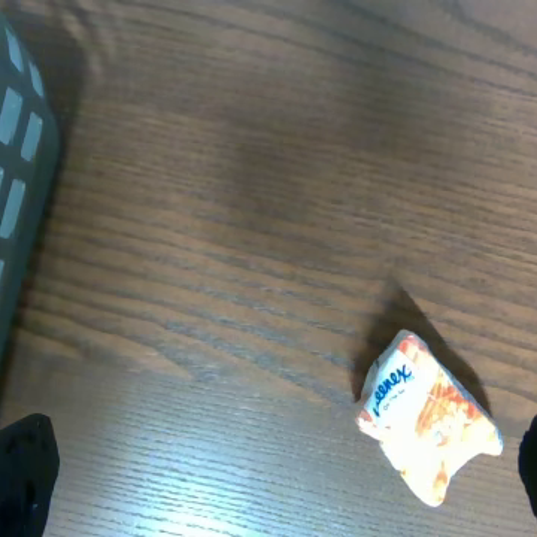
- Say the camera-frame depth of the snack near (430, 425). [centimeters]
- 21.4 cm.
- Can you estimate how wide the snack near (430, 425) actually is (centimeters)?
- 6.0 cm.
